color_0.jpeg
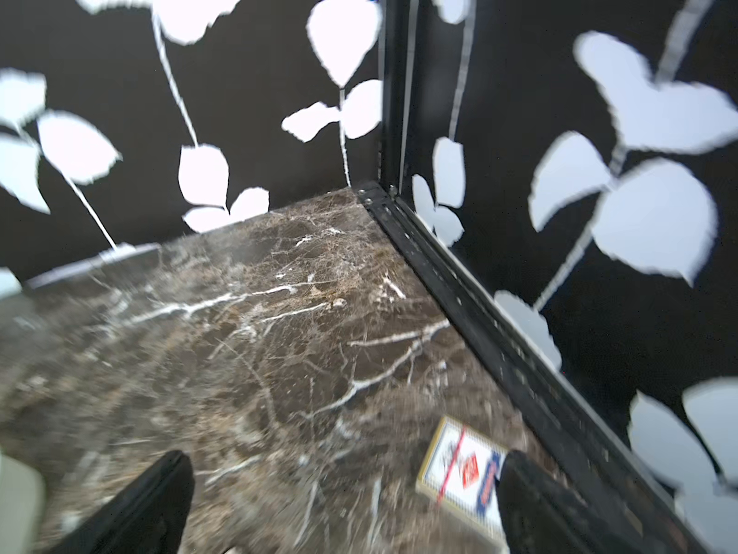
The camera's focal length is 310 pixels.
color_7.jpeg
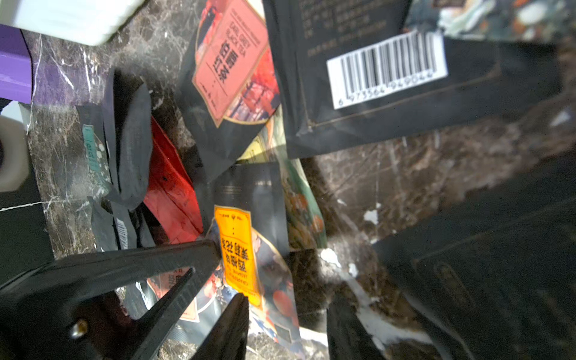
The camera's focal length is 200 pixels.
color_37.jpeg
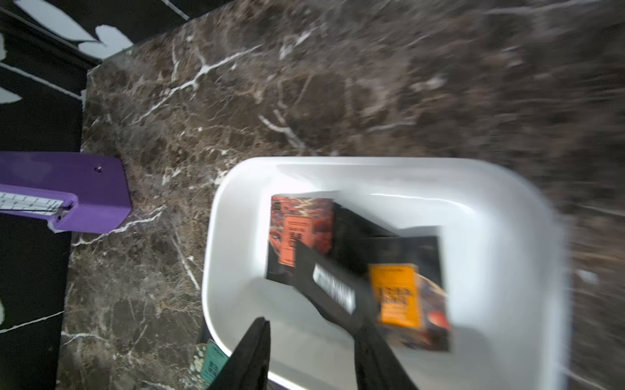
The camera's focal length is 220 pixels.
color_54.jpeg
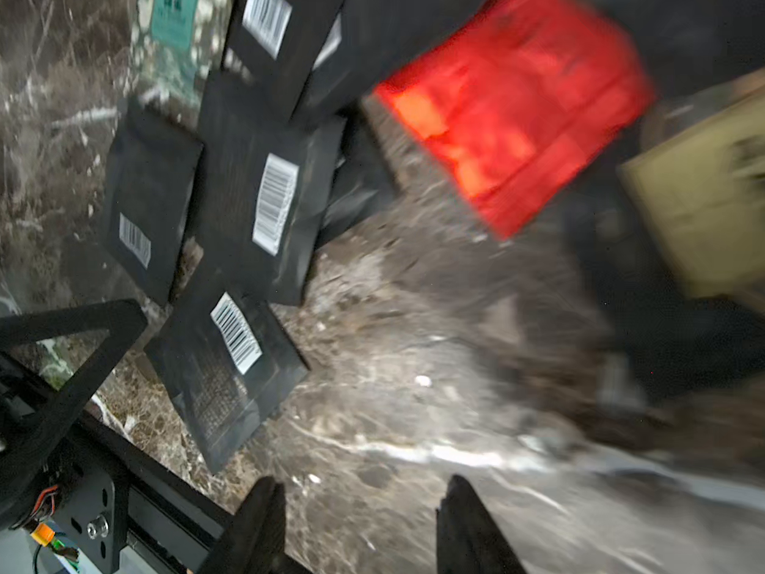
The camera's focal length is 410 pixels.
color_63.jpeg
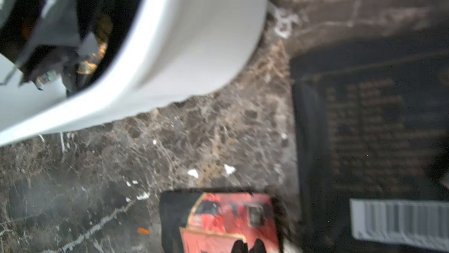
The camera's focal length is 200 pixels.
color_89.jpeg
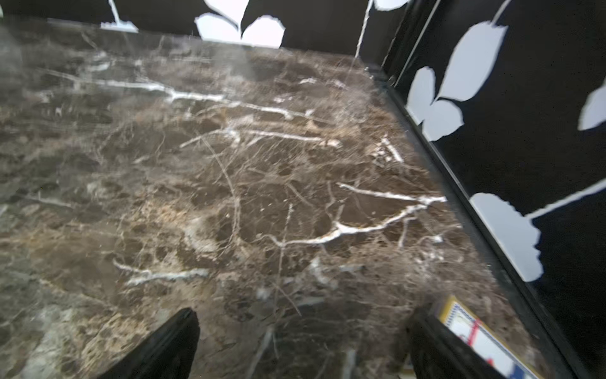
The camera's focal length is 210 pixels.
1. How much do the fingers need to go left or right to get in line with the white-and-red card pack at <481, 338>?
My estimate is 112 mm to the right.
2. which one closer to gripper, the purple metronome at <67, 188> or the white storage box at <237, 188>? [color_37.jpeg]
It's the white storage box.
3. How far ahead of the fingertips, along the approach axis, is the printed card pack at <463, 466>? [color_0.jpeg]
The printed card pack at <463, 466> is 97 mm ahead.
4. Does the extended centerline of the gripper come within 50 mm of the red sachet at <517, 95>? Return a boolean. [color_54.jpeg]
false
